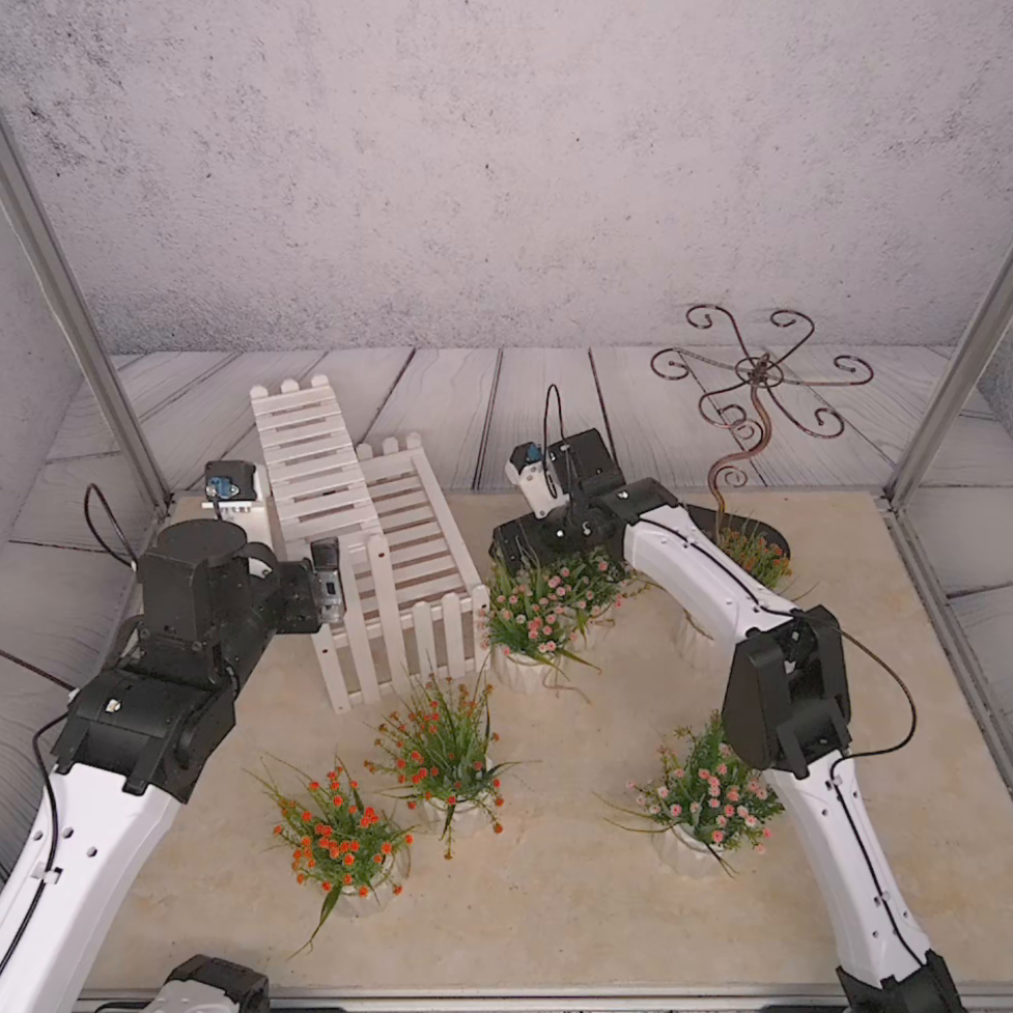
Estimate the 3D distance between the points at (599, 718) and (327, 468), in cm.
45.3
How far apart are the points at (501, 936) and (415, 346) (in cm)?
73.9
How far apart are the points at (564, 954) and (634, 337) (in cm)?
76.4
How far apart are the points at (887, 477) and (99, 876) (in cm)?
121.8
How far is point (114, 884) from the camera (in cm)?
43.7
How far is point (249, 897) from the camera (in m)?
0.846
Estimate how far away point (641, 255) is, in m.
0.976
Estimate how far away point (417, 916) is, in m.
0.835
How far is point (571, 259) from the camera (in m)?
0.985
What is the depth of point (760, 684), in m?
0.624
